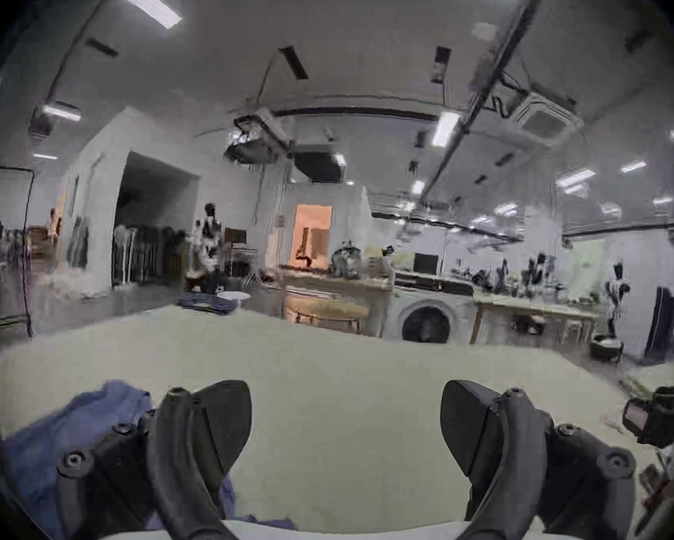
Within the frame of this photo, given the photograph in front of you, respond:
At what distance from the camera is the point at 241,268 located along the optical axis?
5373mm

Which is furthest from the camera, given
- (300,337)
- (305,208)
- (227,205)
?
(305,208)

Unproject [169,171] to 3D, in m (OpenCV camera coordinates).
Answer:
(-3.635, -2.167, 3.661)

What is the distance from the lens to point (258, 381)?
0.489 meters

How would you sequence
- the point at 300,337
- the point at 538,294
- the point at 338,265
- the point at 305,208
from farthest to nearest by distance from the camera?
the point at 305,208
the point at 538,294
the point at 338,265
the point at 300,337

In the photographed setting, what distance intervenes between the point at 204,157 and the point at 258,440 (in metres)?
5.702

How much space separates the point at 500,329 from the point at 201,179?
23.900 ft

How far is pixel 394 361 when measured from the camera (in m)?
0.723

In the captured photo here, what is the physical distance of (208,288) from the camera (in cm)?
327.6

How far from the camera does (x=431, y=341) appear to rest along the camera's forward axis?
1464mm

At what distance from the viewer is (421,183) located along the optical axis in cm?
687.8

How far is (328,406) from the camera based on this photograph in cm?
44.1

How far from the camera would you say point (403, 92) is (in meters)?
3.326

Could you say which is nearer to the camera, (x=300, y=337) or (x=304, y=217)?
(x=300, y=337)

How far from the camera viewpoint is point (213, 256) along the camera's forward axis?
354.2cm

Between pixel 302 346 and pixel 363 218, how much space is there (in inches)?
265.04

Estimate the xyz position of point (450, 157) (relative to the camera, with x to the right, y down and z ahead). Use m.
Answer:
(2.736, -2.781, 4.545)

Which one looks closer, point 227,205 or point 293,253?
point 227,205

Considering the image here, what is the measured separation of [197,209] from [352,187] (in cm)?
435.3

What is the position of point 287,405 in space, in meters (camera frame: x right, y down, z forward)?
(-0.111, 0.296, 0.424)

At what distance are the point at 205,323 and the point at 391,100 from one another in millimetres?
4835

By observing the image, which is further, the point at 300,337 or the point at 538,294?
the point at 538,294

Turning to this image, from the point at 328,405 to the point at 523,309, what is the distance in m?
1.638
